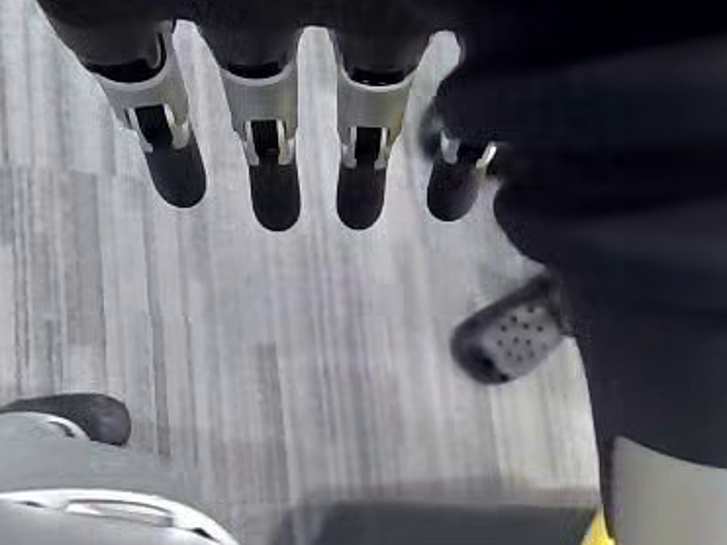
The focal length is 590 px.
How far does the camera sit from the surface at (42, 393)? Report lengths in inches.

It's 19.9 in away.

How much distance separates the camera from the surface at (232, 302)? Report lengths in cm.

It's 58.6 cm away.

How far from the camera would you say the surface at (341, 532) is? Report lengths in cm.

57.7 cm, roughly.

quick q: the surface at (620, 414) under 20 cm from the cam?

yep

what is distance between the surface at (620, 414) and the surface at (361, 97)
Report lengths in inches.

Around 3.7 in.

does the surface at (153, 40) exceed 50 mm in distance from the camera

yep

